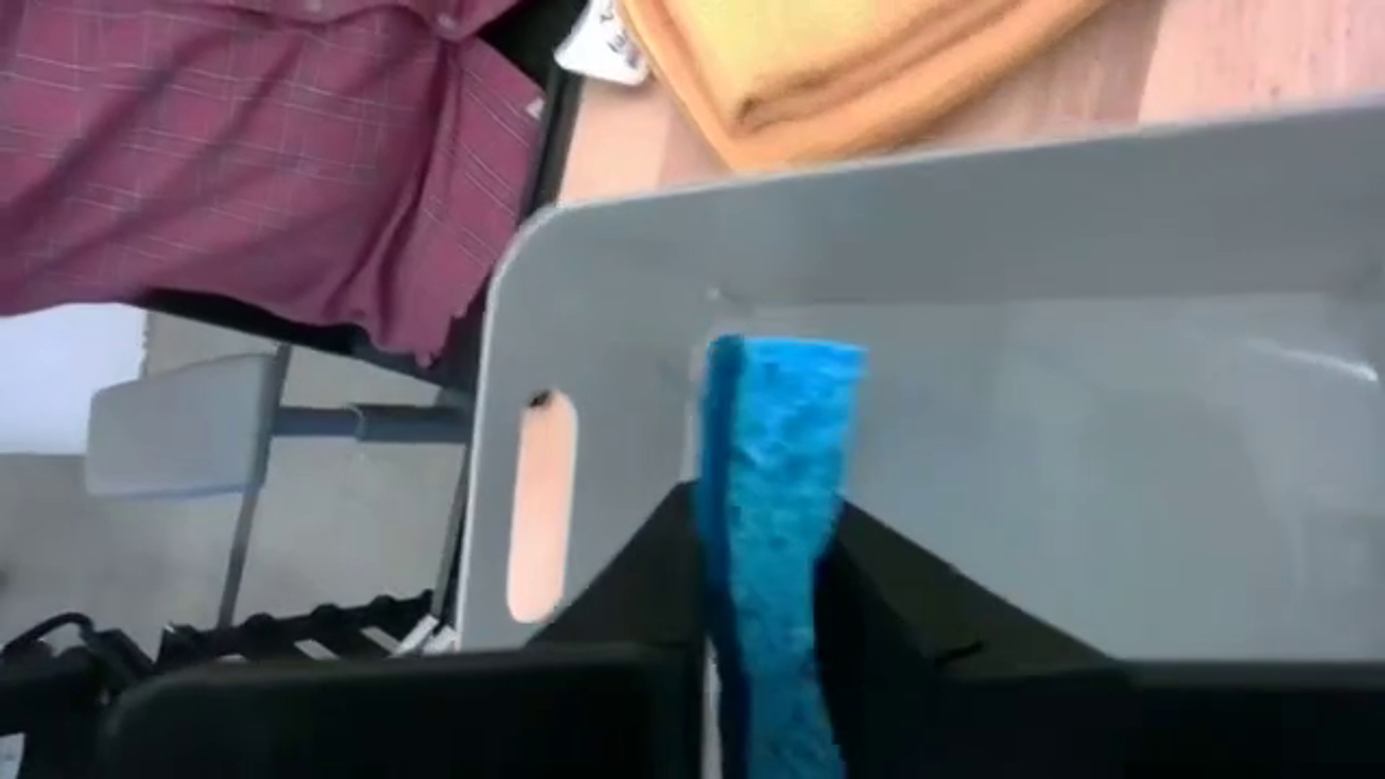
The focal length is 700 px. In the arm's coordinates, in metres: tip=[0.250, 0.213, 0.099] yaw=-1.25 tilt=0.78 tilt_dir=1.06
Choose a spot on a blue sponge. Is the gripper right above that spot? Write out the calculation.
Blue sponge: pixel (777, 544)
Spot straight below the gripper: (928, 518)
Offset right in the image ≈ 0.014 m, after correcting for the viewing angle (in raw pixels, the point is left of the landing spot)
Offset up in the image ≈ -0.005 m
Image right, in the arm's axes = (cos(yaw), sin(yaw)) = (cos(-1.25), sin(-1.25)) = (0.315, -0.949)
Image up, in the arm's axes = (-sin(yaw), cos(yaw)) = (0.949, 0.315)
Move = offset right × image right + offset up × image up = 0.014 × (0.315, -0.949) + (-0.005) × (0.949, 0.315) = (0.000, -0.015) m
New position = tip + move = (0.250, 0.213) + (0.000, -0.015) = (0.250, 0.198) m
Distance to move = √(0.000² + (-0.015)²) = 0.015 m
Lined up (within 0.02 m)? 0.015 < 0.02, so yes
